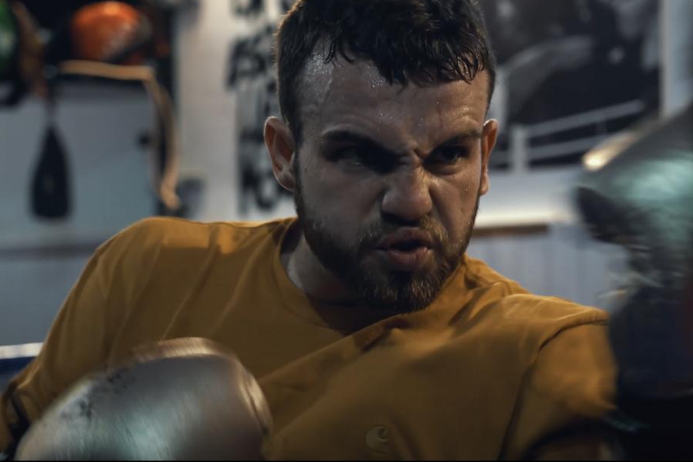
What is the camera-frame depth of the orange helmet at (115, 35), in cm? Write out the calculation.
Opposite edges: (70, 31), (151, 31)
Actual size parallel to the image plane ≈ 33.8 cm
Size in the image = 151 − 70 = 81 px
Focal length ≈ 1070 px
Depth = focal length × actual size / size in the image = 1070 × 33.8 / 81 = 446.5 cm
